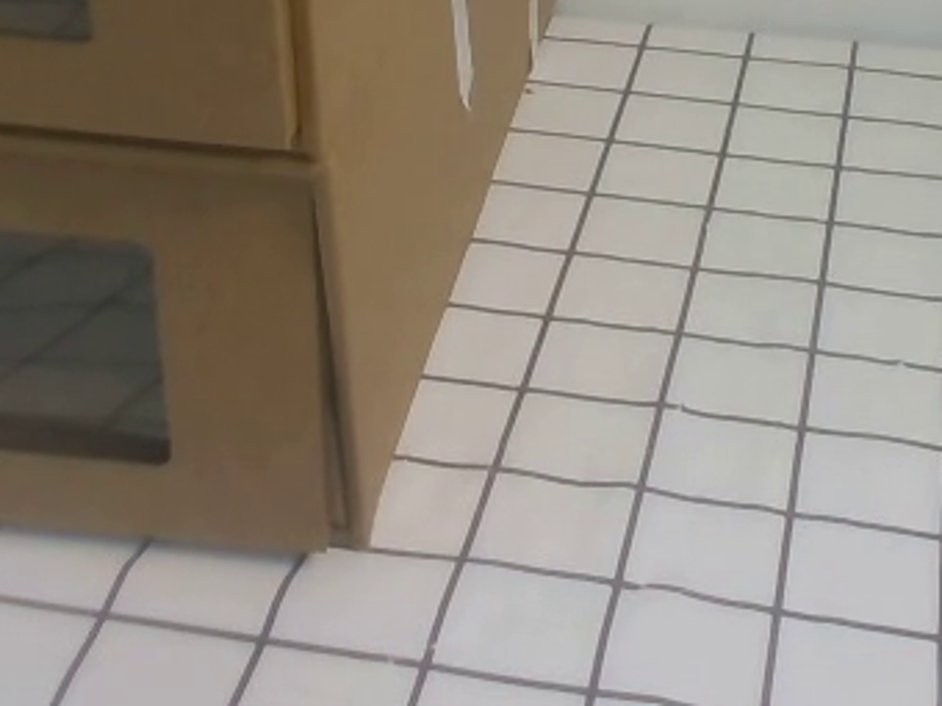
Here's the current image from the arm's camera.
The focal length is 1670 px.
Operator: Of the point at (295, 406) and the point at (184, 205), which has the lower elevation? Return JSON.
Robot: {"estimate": "point at (295, 406)"}
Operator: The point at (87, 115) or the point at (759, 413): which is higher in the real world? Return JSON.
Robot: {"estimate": "point at (87, 115)"}
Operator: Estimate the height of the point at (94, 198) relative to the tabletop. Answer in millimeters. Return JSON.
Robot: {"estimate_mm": 130}
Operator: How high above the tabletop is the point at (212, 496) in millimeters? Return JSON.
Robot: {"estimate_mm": 26}
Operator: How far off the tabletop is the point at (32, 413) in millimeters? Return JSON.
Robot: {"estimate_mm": 44}
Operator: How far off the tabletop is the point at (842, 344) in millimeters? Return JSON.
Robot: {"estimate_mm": 0}
